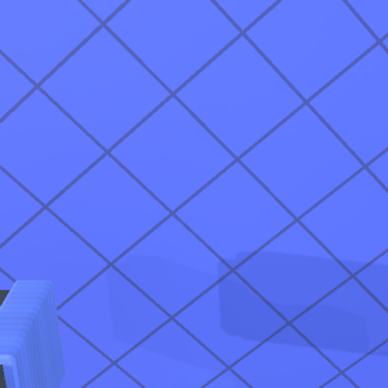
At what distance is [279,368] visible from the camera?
0.591 feet

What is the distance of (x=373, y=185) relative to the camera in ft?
0.519

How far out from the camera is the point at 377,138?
0.505 feet

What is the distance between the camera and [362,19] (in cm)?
14.4

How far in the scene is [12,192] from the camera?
6.57 inches
